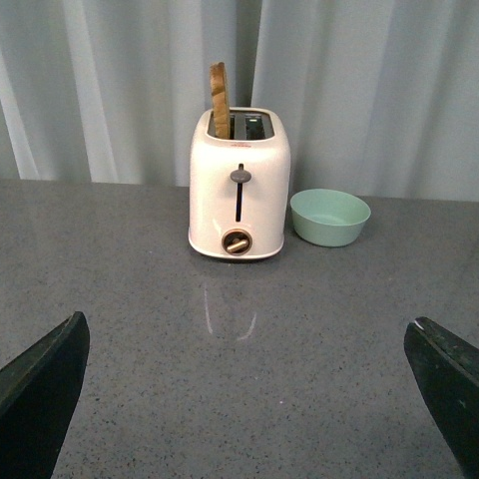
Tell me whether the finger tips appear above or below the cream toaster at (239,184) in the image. below
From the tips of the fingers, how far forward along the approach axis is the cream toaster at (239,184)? 37.1 cm
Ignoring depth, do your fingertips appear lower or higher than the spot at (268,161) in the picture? lower
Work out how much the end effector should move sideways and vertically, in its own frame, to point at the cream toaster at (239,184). right: 2.8 cm, then down: 10.5 cm
